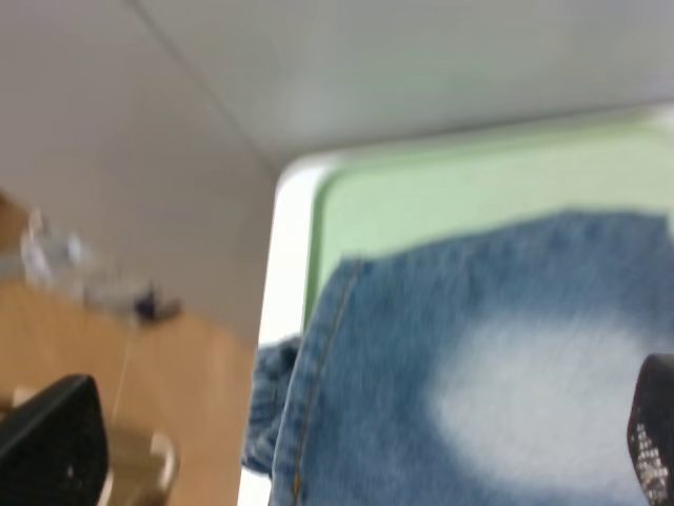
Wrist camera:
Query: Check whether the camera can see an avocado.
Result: no
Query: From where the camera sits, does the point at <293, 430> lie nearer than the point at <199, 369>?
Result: yes
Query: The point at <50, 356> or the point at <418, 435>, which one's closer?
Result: the point at <418, 435>
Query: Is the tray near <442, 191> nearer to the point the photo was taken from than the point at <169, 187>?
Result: yes
